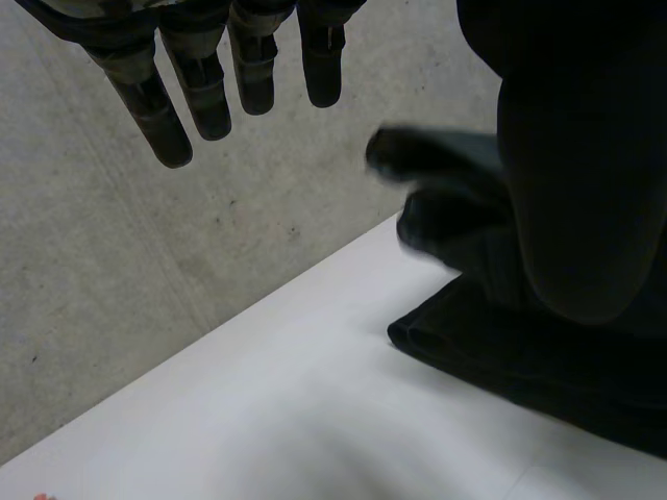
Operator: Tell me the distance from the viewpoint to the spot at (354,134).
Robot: Depth: 0.807 metres.
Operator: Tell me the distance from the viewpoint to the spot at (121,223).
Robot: Depth: 0.597 metres.
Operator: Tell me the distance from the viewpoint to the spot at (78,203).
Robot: Depth: 0.569 metres.
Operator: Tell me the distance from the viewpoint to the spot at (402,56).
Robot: Depth: 0.868 metres.
